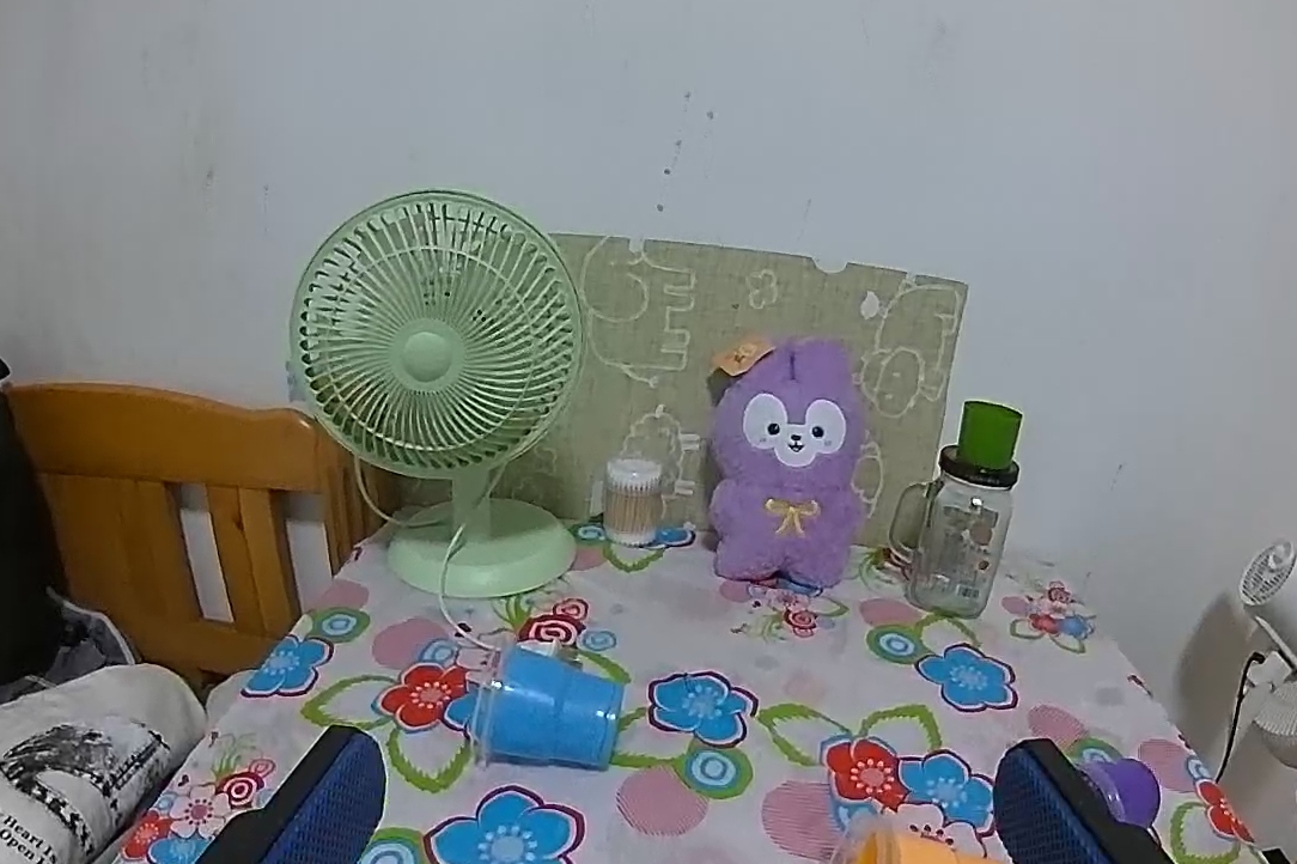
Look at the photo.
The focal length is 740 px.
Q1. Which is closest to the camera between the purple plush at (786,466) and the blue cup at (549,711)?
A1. The blue cup.

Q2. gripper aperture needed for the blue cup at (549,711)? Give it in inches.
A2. About 3.3 in.

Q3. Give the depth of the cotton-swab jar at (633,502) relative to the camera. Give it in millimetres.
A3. About 702 mm.

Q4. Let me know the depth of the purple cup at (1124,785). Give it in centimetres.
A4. About 34.1 cm.

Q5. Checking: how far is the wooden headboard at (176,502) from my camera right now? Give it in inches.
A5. About 29.0 in.

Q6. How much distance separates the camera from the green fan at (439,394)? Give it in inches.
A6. About 19.2 in.

